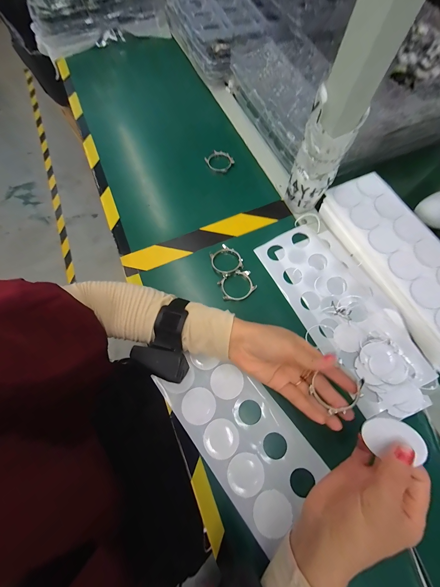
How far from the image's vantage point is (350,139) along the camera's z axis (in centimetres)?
28.0

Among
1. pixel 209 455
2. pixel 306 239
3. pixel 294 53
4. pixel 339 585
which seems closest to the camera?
pixel 339 585

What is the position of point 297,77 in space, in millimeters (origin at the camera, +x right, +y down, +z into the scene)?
(141, -393, 417)

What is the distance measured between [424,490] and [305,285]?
240 millimetres

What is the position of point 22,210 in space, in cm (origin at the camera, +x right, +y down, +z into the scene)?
(-112.1, -47.0, 130.2)

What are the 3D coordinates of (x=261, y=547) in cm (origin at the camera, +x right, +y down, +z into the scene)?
(4.3, 26.1, 23.5)

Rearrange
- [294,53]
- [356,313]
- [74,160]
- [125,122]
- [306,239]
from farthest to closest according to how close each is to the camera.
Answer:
[74,160]
[125,122]
[294,53]
[306,239]
[356,313]

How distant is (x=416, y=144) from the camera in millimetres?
438

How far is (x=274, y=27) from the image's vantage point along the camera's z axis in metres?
0.46

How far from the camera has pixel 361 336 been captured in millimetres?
317

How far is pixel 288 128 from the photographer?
0.38 metres

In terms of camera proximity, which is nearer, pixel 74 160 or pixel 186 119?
pixel 186 119

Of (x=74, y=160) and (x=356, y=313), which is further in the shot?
(x=74, y=160)

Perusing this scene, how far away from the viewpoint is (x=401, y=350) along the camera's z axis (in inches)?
12.18

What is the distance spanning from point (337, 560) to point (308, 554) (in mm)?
24

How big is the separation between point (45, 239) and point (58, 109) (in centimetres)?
74.3

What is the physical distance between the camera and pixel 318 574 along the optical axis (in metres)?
0.18

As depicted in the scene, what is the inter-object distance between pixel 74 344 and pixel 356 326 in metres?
0.35

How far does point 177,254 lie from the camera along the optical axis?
1.219 ft

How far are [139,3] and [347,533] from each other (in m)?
1.00

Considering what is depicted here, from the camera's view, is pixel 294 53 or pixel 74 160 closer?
pixel 294 53

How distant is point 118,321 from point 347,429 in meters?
0.33

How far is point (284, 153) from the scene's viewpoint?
16.63 inches
